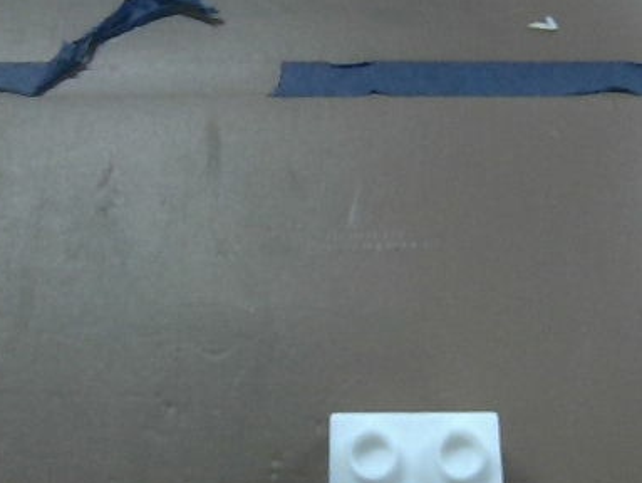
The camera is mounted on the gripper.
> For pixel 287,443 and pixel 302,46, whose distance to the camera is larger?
pixel 302,46
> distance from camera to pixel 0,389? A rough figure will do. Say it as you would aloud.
one hundred sixty-nine millimetres
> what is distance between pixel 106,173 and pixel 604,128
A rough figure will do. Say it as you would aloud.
one hundred twenty-one millimetres
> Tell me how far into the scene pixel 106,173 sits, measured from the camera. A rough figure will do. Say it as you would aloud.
one hundred eighty-seven millimetres
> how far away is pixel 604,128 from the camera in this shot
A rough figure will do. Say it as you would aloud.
one hundred eighty-seven millimetres
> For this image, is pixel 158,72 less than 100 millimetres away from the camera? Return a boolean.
false
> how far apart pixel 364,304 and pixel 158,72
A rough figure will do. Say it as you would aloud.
seventy-nine millimetres
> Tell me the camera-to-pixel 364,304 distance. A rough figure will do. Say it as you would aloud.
one hundred seventy-three millimetres
